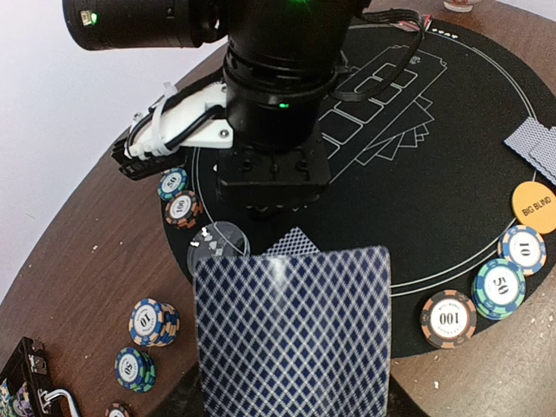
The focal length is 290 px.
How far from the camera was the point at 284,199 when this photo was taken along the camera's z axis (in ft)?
0.584

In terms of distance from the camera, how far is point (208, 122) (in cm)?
16.9

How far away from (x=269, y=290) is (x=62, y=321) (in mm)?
383

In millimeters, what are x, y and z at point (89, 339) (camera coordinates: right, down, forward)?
(-225, 140, 264)

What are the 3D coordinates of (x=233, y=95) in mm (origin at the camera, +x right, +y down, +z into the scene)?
(-27, -62, 140)

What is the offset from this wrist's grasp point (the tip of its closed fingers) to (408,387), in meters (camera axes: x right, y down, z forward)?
(0.082, 0.063, 0.071)

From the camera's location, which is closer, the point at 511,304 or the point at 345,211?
the point at 511,304

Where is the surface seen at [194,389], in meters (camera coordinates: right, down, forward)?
(-0.025, 0.048, 0.069)

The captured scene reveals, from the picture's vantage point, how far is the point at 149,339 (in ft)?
0.703

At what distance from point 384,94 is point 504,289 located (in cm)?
23.0

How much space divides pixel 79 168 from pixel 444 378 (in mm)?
569

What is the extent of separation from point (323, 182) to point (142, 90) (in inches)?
16.98

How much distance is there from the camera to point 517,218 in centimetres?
18.3

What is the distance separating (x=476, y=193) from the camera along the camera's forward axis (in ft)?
0.679

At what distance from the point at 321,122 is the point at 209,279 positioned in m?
0.261

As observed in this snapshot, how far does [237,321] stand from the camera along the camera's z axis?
68 mm

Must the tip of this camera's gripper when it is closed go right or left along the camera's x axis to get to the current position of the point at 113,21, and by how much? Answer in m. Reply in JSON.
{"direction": "left", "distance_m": 0.072}

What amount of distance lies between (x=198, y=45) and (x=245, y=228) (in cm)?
17.3

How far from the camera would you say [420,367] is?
0.167 metres

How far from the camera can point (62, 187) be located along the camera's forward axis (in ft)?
1.345

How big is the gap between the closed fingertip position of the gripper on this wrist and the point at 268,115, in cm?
11.4

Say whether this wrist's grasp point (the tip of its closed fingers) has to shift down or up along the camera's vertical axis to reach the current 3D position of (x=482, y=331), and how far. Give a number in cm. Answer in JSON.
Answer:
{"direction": "down", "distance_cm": 2.7}

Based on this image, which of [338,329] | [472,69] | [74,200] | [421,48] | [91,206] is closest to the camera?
[338,329]

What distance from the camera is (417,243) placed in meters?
0.206

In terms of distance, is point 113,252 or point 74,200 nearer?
point 113,252

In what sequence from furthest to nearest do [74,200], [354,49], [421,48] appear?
[74,200], [354,49], [421,48]

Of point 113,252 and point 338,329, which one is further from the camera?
point 113,252
